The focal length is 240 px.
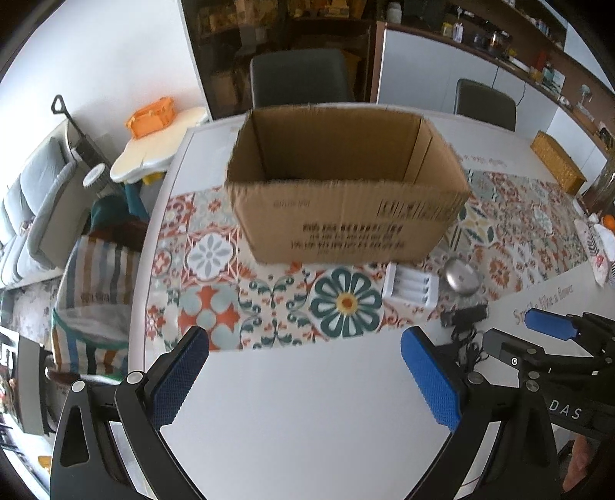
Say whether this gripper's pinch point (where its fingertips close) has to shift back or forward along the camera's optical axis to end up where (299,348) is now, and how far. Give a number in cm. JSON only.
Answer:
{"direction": "forward", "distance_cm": 13.3}

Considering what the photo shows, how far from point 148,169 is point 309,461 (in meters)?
1.261

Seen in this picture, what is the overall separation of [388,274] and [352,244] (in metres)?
0.067

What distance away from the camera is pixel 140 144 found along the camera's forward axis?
0.999 m

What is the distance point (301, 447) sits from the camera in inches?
8.12

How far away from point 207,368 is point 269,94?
0.878 meters

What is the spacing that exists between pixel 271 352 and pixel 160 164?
42.51 inches

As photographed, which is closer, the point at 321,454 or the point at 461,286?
the point at 321,454

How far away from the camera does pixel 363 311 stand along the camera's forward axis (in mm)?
281

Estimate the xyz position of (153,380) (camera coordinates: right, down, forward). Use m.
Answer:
(-0.053, 0.042, 0.063)

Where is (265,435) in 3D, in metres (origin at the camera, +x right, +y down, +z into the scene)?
(-0.045, 0.199, 0.214)

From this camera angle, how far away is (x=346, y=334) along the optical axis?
0.268 m

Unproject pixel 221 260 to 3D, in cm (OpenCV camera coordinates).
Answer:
(-11.9, -0.1, 32.4)

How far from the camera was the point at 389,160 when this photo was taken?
1.025ft

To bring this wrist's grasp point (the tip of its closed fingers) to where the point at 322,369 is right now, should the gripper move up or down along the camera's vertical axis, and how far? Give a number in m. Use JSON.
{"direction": "down", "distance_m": 0.088}

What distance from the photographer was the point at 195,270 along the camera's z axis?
31.8 cm

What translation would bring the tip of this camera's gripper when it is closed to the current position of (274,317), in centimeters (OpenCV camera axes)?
(-3.8, 3.4, 15.3)

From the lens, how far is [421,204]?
0.193m

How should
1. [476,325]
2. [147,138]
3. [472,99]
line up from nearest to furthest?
[476,325] < [472,99] < [147,138]

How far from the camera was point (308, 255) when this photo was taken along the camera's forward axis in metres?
0.288

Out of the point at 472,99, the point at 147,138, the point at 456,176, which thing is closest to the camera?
the point at 456,176

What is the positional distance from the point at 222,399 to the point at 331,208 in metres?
0.246

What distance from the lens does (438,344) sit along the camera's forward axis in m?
0.253

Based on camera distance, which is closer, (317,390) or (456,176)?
(456,176)

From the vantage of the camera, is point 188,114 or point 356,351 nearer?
point 356,351

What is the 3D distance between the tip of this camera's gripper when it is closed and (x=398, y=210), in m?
0.140

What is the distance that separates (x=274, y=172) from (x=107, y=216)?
1.093ft
